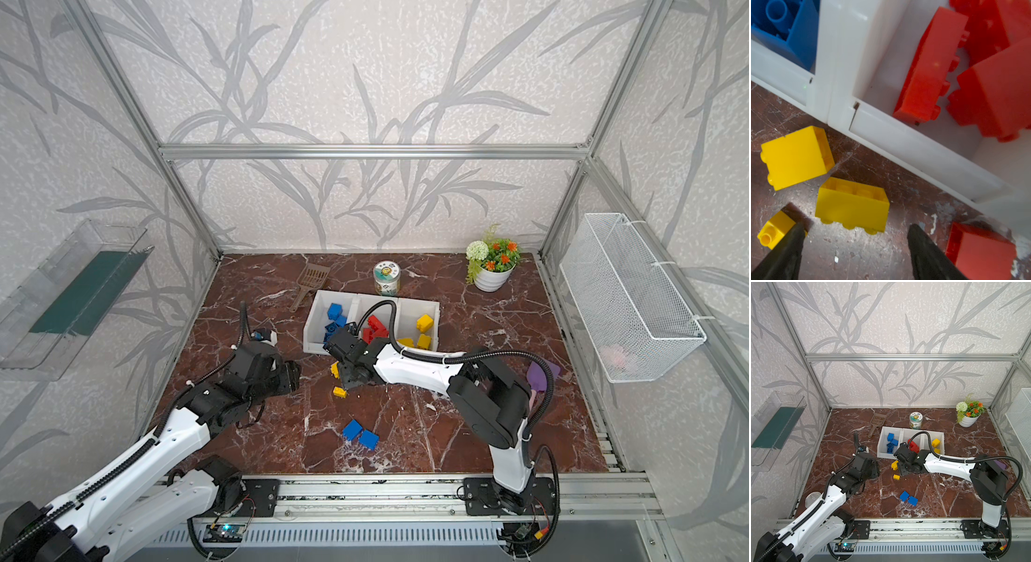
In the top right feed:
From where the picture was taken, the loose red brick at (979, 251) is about 14 centimeters away.
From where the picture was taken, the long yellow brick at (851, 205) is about 10 centimeters away.
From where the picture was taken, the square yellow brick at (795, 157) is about 10 centimeters away.
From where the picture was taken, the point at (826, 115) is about 9 centimeters away.
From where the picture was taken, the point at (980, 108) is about 10 centimeters away.
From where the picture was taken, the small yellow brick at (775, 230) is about 10 centimeters away.
